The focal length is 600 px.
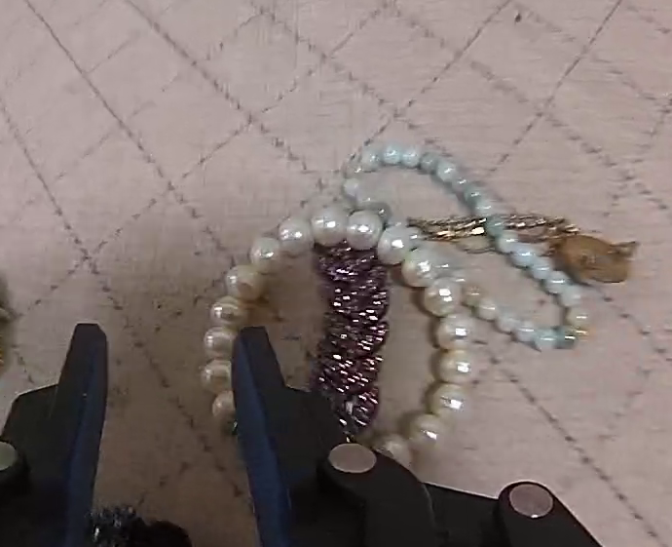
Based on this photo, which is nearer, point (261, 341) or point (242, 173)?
point (261, 341)

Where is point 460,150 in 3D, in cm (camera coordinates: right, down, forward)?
(3.8, -3.5, 17.4)

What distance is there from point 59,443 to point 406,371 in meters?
0.089

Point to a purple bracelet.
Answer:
[356, 324]

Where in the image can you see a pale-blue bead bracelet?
[467, 213]

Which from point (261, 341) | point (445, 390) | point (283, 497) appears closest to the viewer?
point (283, 497)

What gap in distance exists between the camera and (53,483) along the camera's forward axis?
73 mm

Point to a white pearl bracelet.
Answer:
(428, 284)

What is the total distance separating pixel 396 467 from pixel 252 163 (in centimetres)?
11.7

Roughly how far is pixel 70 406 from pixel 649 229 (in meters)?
0.152

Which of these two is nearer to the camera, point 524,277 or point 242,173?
point 524,277

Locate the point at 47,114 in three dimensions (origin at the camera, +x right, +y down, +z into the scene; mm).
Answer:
(-107, -59, 199)

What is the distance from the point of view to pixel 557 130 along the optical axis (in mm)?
173

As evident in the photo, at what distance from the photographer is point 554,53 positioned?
7.28 inches

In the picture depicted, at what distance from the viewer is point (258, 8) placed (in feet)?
0.687

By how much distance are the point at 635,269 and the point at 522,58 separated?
3.12 inches

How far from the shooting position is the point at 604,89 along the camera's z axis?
0.177 m

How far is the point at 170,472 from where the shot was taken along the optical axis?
0.141m

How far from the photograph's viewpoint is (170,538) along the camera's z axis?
0.125 metres

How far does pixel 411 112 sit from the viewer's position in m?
0.181
